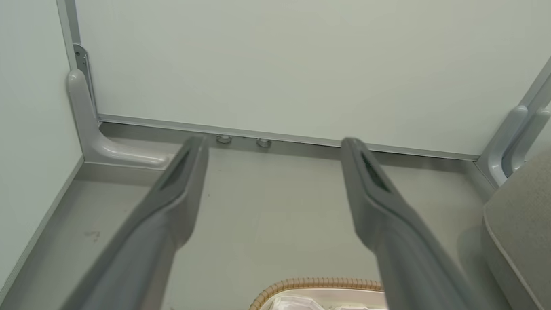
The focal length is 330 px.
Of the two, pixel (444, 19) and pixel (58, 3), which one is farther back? pixel (444, 19)
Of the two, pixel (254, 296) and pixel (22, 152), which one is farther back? pixel (254, 296)
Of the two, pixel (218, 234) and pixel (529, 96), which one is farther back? pixel (529, 96)
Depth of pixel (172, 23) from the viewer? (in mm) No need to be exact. 596 millimeters
